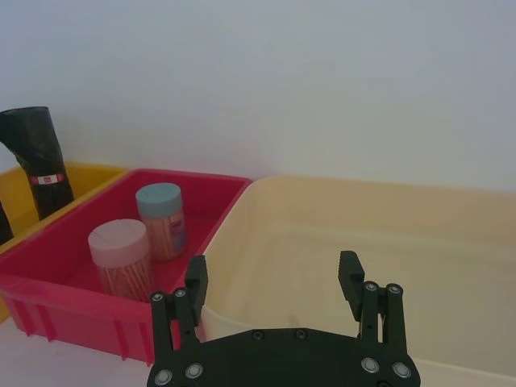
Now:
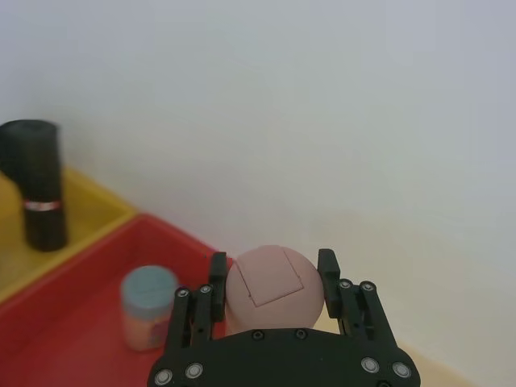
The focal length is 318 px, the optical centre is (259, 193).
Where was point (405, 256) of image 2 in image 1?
[343, 96]
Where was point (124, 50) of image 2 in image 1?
[84, 35]
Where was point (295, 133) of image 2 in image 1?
[231, 38]
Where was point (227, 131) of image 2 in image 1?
[182, 62]
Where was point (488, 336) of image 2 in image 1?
[426, 133]
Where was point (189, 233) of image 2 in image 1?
[180, 168]
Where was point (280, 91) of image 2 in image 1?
[210, 12]
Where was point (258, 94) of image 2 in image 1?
[195, 22]
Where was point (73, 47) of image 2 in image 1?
[41, 52]
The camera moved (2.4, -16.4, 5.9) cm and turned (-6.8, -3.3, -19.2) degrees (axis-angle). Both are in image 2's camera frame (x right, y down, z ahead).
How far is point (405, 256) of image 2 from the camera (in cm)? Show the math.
In image 1: (343, 96)
Lens distortion: small
Without the rotation = (343, 96) rotated by (6.8, 3.3, 19.2) degrees = (402, 90)
Parallax in y = 90 - 256 = -166 px
Pixels from centre = 90 - 193 = -103 px
Depth = (focal length × move down - pixels from centre × move ahead) / parallax = (318 × (-16.4) - (-103) × 5.9) / (-166) = (-5215.2 - (-607.7)) / (-166) = -4607.5 / (-166) = 27.8 cm
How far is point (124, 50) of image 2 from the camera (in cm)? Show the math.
In image 1: (84, 35)
Lens distortion: small
Without the rotation = (84, 35) rotated by (6.8, 3.3, 19.2) degrees = (165, -60)
Parallax in y = -60 - 50 = -110 px
Pixels from centre = -60 - 193 = -253 px
Depth = (focal length × move down - pixels from centre × move ahead) / parallax = (318 × (-16.4) - (-253) × 5.9) / (-110) = (-5215.2 - (-1492.7)) / (-110) = -3722.5 / (-110) = 33.8 cm
